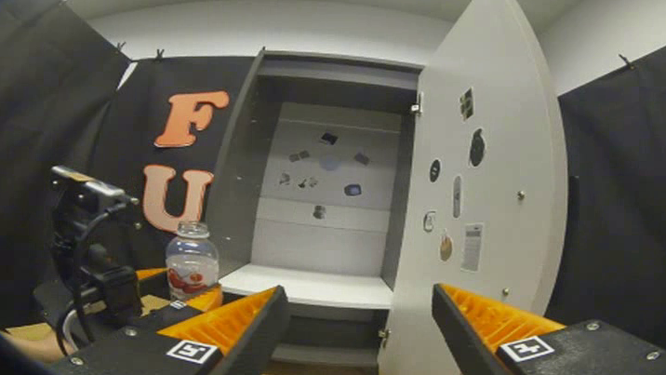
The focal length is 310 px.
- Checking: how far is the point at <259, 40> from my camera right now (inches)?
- About 71 in
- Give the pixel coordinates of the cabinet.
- <328, 206>
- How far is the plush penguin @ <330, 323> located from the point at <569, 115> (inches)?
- No plush penguin in this image
